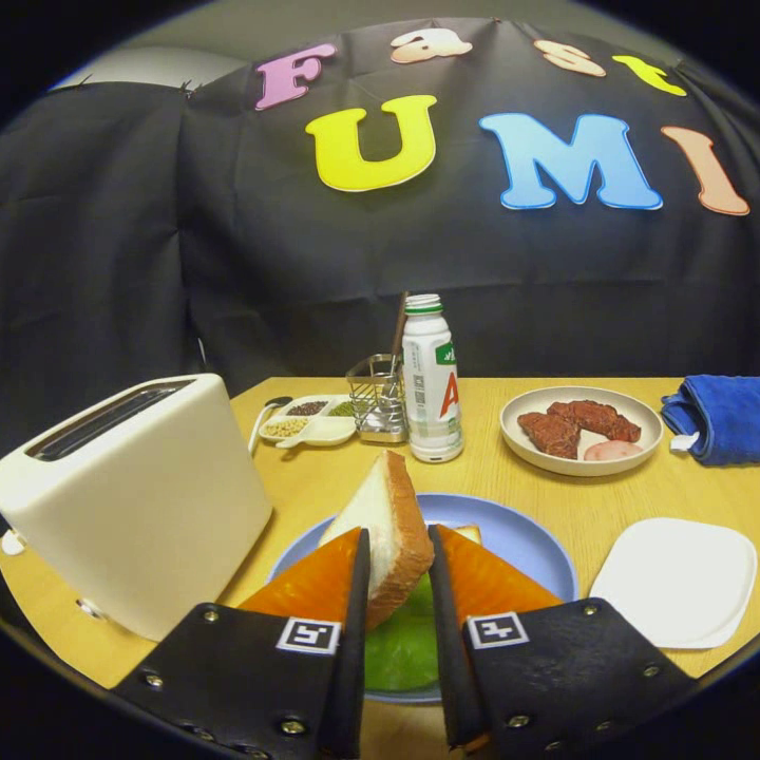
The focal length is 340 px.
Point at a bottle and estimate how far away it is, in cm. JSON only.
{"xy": [426, 339], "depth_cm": 34.0}
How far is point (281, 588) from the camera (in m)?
0.084
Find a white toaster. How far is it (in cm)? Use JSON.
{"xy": [126, 494], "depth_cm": 14.0}
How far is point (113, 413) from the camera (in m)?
0.212
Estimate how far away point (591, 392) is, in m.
0.424
